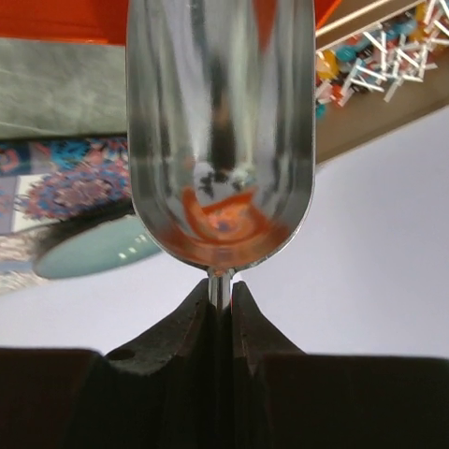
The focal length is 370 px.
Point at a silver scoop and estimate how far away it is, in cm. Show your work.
Pixel: (220, 70)
Endpoints: (129, 155), (313, 155)
Apparent size = 313 - 129 = 184 px
Physical size ≈ 5.7 cm
Depth = focal length × physical size / apparent size = 370 × 5.7 / 184 = 11.5 cm
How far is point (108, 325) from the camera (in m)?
0.647
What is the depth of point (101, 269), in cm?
55.5
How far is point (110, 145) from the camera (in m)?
0.261
